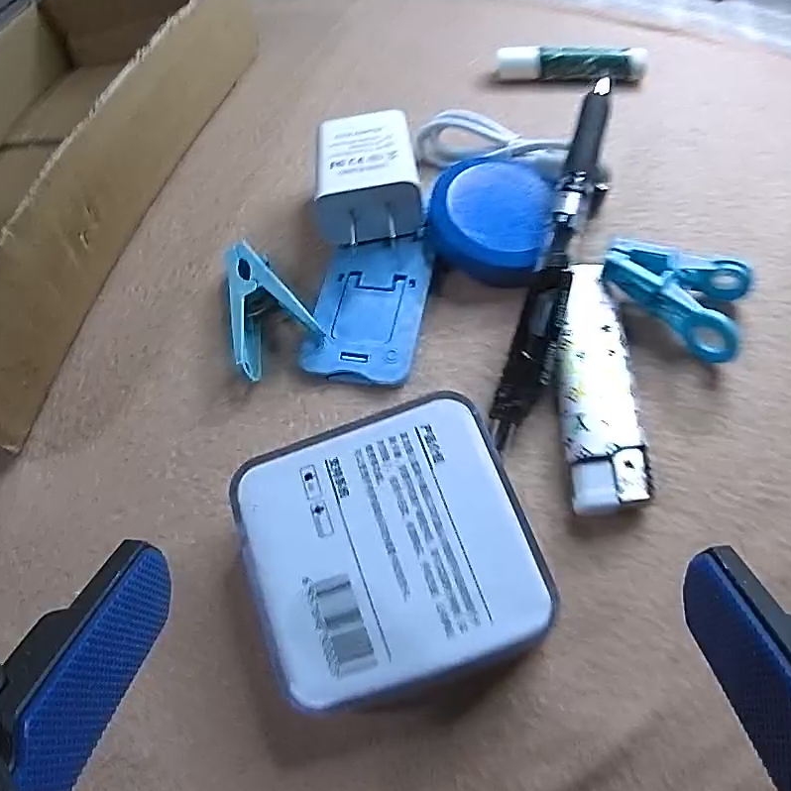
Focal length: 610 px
<question>I'm curious how wide the patterned lighter is. (Unit: inches)</question>
<answer>0.8 inches</answer>
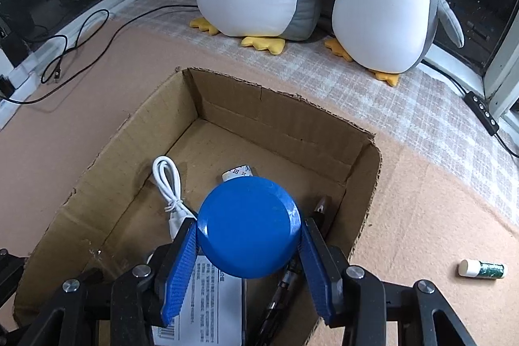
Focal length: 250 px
<question>I'm curious how wide the round blue lid is.
[A] 1.9 inches
[B] 0.5 inches
[C] 1.2 inches
[D] 0.8 inches</question>
<answer>A</answer>
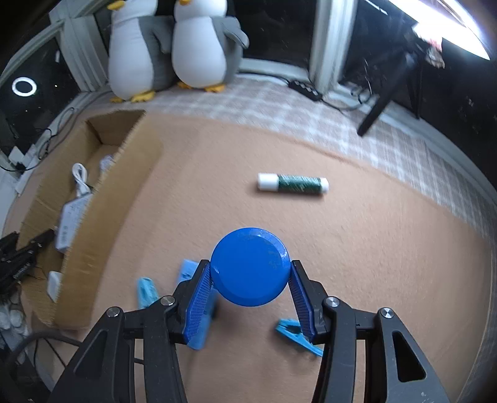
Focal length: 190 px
<question>I'm curious how wide the round blue disc is.
[A] 1.9 inches
[B] 3.1 inches
[C] 1.2 inches
[D] 0.7 inches</question>
<answer>A</answer>
